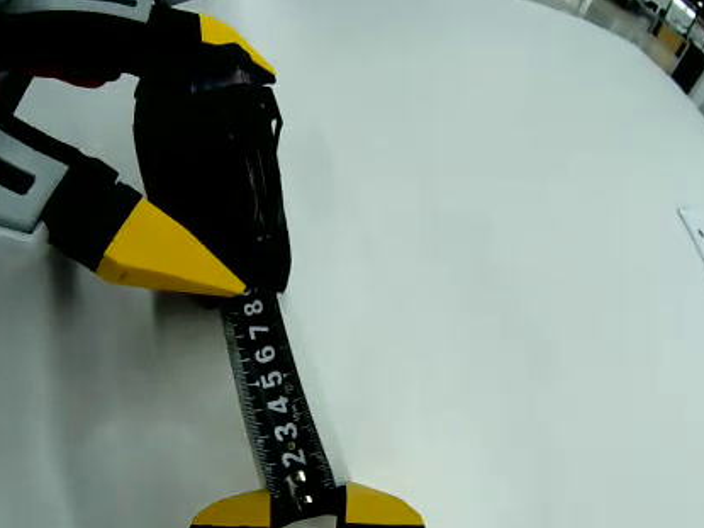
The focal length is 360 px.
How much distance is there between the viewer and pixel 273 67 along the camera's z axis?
23.6 cm

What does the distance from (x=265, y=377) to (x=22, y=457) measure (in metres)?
0.136

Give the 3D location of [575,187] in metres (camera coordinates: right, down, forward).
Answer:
(0.155, -0.057, 0.210)

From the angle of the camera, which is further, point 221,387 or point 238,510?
point 221,387

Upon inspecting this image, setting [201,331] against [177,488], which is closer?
[177,488]

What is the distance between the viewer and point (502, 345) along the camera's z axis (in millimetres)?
151

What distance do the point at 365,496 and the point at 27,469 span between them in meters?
0.156

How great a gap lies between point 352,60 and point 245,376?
0.242 meters

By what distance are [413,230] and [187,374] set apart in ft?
0.400

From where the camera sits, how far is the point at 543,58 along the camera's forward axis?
0.316 meters

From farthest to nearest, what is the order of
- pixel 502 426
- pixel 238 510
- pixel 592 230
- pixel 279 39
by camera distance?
pixel 279 39 → pixel 592 230 → pixel 502 426 → pixel 238 510

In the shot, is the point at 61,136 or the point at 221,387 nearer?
the point at 221,387

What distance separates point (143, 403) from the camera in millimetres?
121

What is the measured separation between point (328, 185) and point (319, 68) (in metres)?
0.119

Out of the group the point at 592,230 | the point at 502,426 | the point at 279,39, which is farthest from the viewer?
the point at 279,39

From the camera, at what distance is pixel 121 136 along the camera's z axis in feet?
0.632

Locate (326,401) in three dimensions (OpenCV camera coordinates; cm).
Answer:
(-0.9, 5.3, 13.2)

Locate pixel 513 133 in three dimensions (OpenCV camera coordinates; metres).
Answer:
(0.115, -0.095, 0.227)

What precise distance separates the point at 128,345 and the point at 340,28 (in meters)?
0.305

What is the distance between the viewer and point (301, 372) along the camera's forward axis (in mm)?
136

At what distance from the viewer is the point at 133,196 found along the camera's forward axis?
3.52 inches

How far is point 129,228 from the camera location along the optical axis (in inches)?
3.45

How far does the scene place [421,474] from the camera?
0.398 ft
